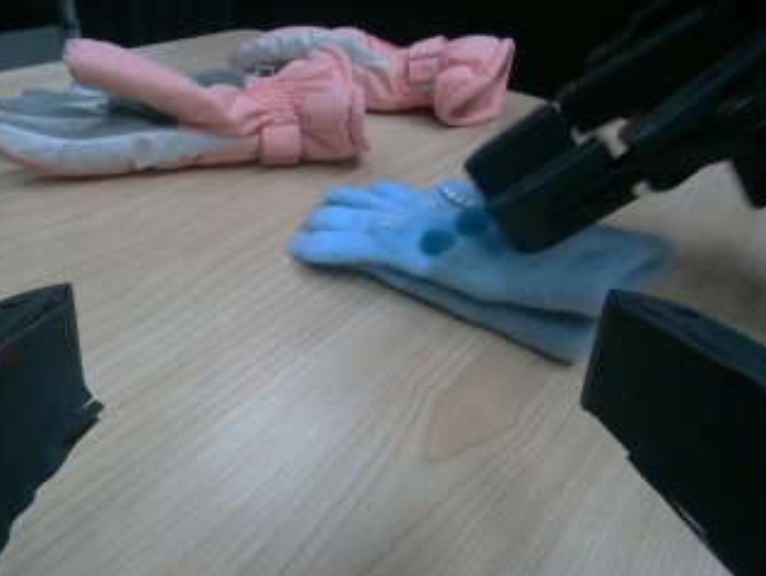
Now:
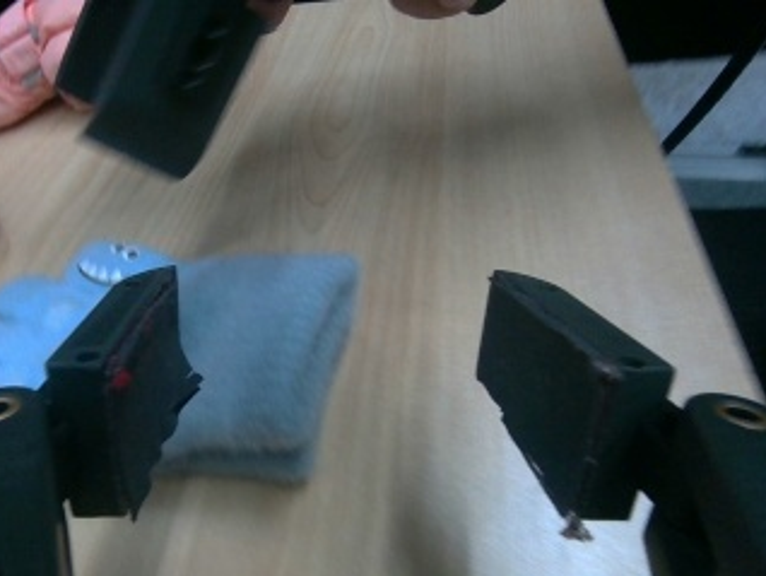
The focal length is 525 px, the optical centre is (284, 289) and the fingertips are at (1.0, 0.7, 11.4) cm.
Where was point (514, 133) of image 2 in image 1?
out of view
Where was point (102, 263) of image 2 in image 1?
[461, 193]
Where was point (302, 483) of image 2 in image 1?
[570, 363]
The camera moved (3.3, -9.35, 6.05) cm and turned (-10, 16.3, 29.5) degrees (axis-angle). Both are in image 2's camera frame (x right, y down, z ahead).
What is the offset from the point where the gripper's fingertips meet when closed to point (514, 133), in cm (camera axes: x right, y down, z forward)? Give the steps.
Same point in image 1: out of view, so can't triangulate
Depth ≈ 21.7 cm
Right of the camera = (x - centre x) · depth / focal length = (514 - 284) · 21.7 / 525 = 9.5 cm
Down from the camera = (y - centre y) · depth / focal length = (133 - 289) · 21.7 / 525 = -6.4 cm
From the fingertips = (right, down, depth) - fingertips = (9.5, -6.4, 21.7) - (1.0, 0.7, 11.4) = (8.5, -7.1, 10.3) cm
Would the fingertips close on that exact spot? no
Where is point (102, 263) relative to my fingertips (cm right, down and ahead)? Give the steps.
Same point in image 1: (461, 193)
Lens distortion: small
Corrected for the turn = (461, 193) rotated by (10, -16.3, -29.5) degrees = (223, 63)
Shift in y = 63 - 263 = -200 px
Pixels from centre = 63 - 289 = -226 px
Depth = (focal length · move down - pixels from centre · move ahead) / shift = (525 · (-9.35) - (-226) · 6.05) / (-200) = (-4908.75 - (-1367.3)) / (-200) = -3541.45 / (-200) = 17.7 cm
Right of the camera = (x - centre x) · depth / focal length = (102 - 284) · 17.7 / 525 = -6.1 cm
Down from the camera = (y - centre y) · depth / focal length = (263 - 289) · 17.7 / 525 = -0.9 cm
From the fingertips = (right, down, depth) - fingertips = (-6.1, -0.9, 17.7) - (1.0, 0.7, 11.4) = (-7.1, -1.6, 6.3) cm
Would the fingertips close on that exact spot? no
